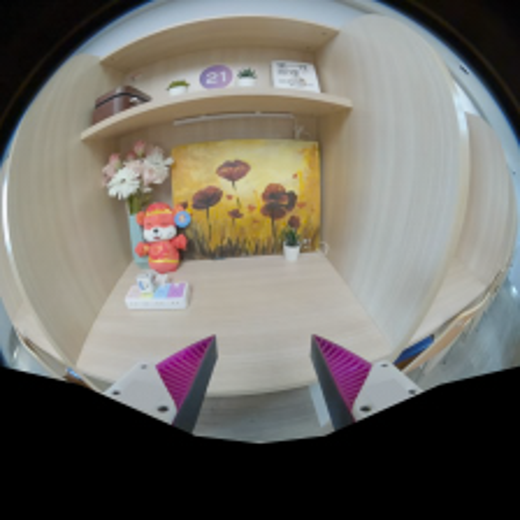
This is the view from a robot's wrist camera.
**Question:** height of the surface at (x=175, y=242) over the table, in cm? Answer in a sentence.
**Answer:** Measured up from the table, the surface at (x=175, y=242) is at 9.5 centimeters.

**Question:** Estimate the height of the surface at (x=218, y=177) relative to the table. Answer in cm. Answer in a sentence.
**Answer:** Measured up from the table, the surface at (x=218, y=177) is at 27.5 centimeters.

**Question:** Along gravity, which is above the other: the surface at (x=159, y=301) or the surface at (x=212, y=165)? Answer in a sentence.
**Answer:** The one that's higher is the surface at (x=212, y=165).

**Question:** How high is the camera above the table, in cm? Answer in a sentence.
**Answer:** The camera is 35.1 centimeters above the table.

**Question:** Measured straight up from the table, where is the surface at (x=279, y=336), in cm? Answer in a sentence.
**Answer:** The surface at (x=279, y=336) is 0.0 centimeters above the table.

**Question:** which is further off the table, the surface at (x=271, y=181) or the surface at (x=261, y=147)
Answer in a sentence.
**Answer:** Of the surface at (x=271, y=181) and the surface at (x=261, y=147), the surface at (x=261, y=147) is higher.

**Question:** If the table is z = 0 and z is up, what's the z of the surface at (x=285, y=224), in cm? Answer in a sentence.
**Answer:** Measured up from the table, the surface at (x=285, y=224) is at 10.7 centimeters.

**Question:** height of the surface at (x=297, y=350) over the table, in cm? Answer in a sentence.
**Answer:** The surface at (x=297, y=350) is 0.0 centimeters above the table.

